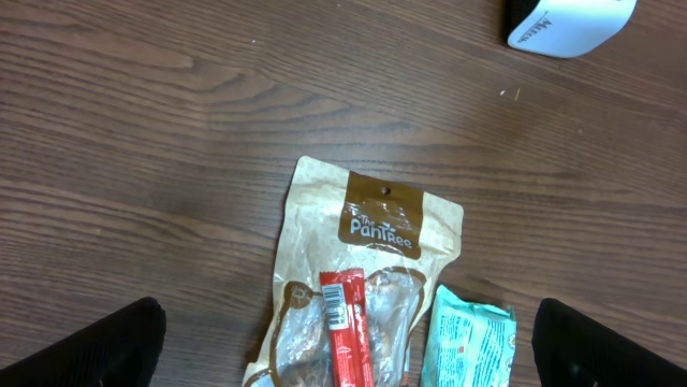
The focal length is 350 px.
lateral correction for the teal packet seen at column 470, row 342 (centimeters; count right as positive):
3
